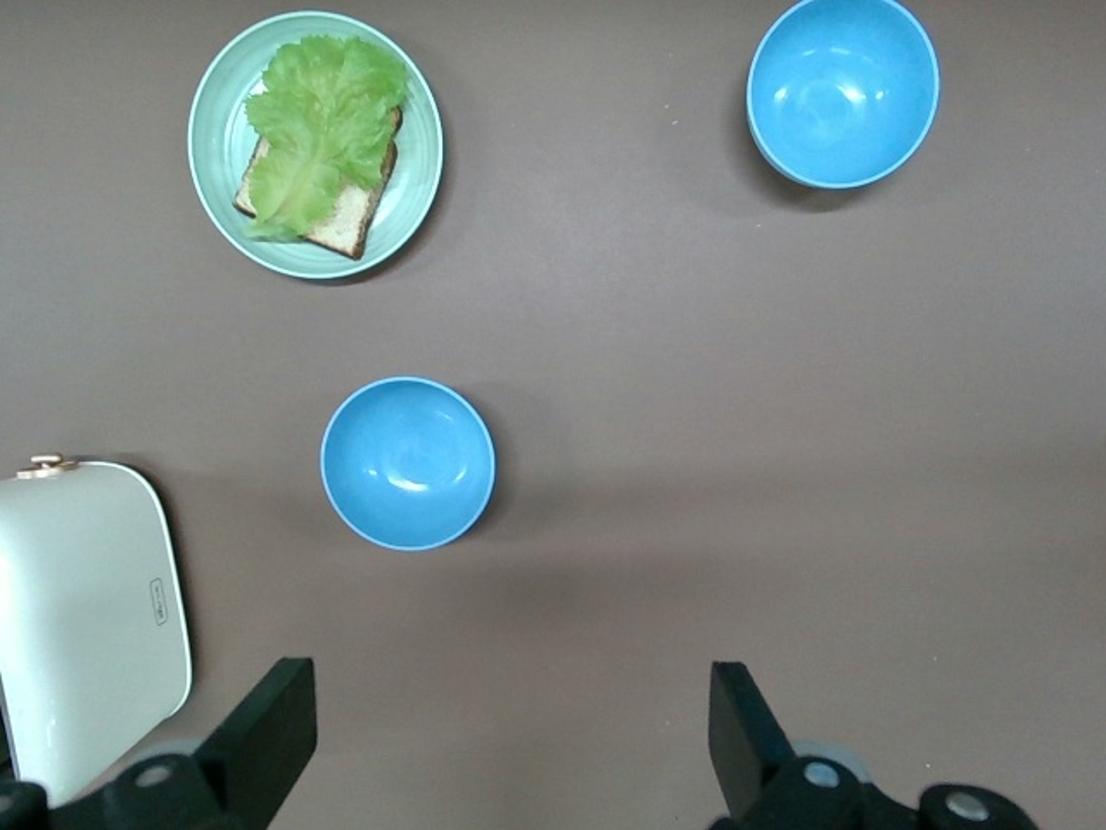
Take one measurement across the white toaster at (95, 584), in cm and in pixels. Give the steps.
Real span ≈ 23.9 cm
Edge pixels: (95, 462), (95, 777)
Apparent span = 777 - 462 = 315 px
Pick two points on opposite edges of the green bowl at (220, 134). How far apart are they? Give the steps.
Real span ≈ 20.4 cm
Edge pixels: (221, 51), (408, 238)
Apparent span = √((408 - 221)² + (238 - 51)²) = 264 px
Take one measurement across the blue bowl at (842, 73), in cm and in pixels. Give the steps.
Real span ≈ 13.2 cm
Edge pixels: (747, 94), (937, 94)
Apparent span = 937 - 747 = 190 px
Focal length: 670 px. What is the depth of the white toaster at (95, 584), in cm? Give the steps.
Depth = focal length × real span / apparent span = 670 × 23.9 / 315 = 50.8 cm
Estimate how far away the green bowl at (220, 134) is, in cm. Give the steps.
Depth = focal length × real span / apparent span = 670 × 20.4 / 264 = 51.8 cm
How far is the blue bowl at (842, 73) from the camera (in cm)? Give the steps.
Depth = focal length × real span / apparent span = 670 × 13.2 / 190 = 46.5 cm
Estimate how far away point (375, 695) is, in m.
0.59
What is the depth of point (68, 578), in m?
0.46
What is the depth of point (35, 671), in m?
0.43
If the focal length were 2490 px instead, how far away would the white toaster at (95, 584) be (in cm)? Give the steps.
Depth = focal length × real span / apparent span = 2490 × 23.9 / 315 = 188.9 cm
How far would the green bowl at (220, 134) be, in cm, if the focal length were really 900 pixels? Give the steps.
Depth = focal length × real span / apparent span = 900 × 20.4 / 264 = 69.5 cm
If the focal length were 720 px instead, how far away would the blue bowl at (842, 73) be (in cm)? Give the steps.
Depth = focal length × real span / apparent span = 720 × 13.2 / 190 = 50.0 cm
